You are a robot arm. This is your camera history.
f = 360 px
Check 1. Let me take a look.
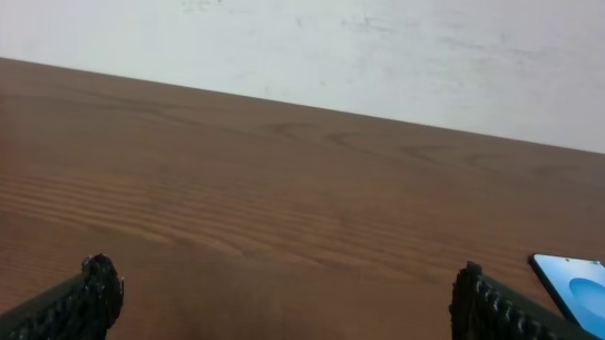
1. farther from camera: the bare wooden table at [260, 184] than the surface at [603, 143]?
no
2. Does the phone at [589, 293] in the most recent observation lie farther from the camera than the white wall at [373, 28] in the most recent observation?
no
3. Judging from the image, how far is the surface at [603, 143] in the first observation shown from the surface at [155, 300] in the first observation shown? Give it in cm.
around 74.0 cm
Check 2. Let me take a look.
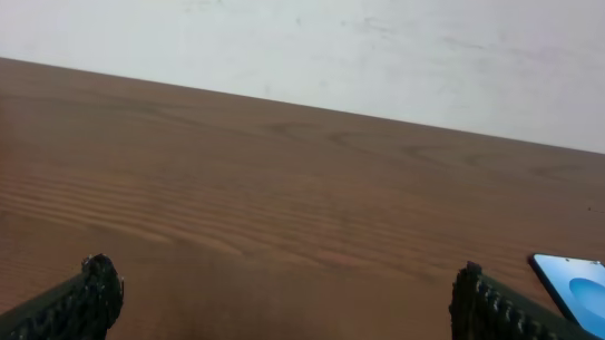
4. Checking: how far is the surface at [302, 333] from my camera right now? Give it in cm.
around 27.0 cm
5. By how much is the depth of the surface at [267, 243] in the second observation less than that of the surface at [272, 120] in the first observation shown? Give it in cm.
21.4 cm
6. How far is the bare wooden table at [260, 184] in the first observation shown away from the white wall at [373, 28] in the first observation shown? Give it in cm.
around 31.1 cm
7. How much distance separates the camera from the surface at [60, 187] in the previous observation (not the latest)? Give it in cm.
around 35.7 cm
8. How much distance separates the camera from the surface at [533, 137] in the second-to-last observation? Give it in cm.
around 63.7 cm
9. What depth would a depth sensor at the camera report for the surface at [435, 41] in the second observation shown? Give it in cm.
around 55.9 cm
